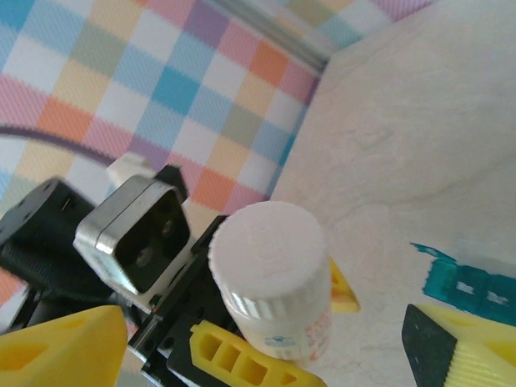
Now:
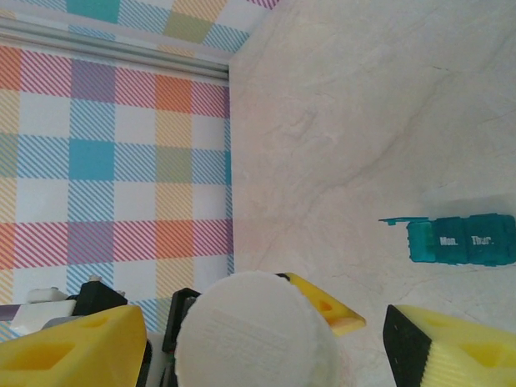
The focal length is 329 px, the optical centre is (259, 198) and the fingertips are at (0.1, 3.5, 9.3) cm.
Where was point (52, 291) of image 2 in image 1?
[144, 159]
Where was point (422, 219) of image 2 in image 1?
[450, 260]
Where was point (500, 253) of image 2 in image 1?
[509, 316]
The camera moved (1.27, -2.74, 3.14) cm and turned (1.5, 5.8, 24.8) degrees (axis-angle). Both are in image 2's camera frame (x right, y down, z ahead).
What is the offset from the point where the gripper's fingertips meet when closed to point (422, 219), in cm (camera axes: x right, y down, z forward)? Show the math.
Match in image 1: (450, 260)
Lens distortion: small
Corrected for the turn = (450, 260) rotated by (-1.5, -5.8, -24.8) degrees = (418, 190)
Shift in y = 190 - 219 = -29 px
Pixels from centre = 190 - 198 = -8 px
Depth = (focal length · move down - pixels from centre · move ahead) / shift = (329 · (-2.74) - (-8) · 3.14) / (-29) = (-901.46 - (-25.12)) / (-29) = -876.34 / (-29) = 30.2 cm
Right of the camera ≈ 15.1 cm
Down from the camera ≈ 2.0 cm
From the fingertips = (right, down, depth) - fingertips = (15.1, 2.0, 30.2) - (0.1, 3.5, 9.3) = (15.0, -1.5, 20.9) cm
If I closed now, would that point be between the fingertips? no
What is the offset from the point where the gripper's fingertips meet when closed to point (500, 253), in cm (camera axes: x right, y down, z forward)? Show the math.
Match in image 1: (509, 316)
Lens distortion: small
Corrected for the turn = (509, 316) rotated by (-1.5, -5.8, -24.8) degrees = (487, 215)
Shift in y = 215 - 253 = -38 px
Pixels from centre = 215 - 198 = 17 px
Depth = (focal length · move down - pixels from centre · move ahead) / shift = (329 · (-2.74) - 17 · 3.14) / (-38) = (-901.46 - 53.38) / (-38) = -954.84 / (-38) = 25.1 cm
Right of the camera ≈ 18.7 cm
Down from the camera ≈ 4.3 cm
From the fingertips = (right, down, depth) - fingertips = (18.7, 4.3, 25.1) - (0.1, 3.5, 9.3) = (18.6, 0.8, 15.8) cm
If I closed now, would that point be between the fingertips? no
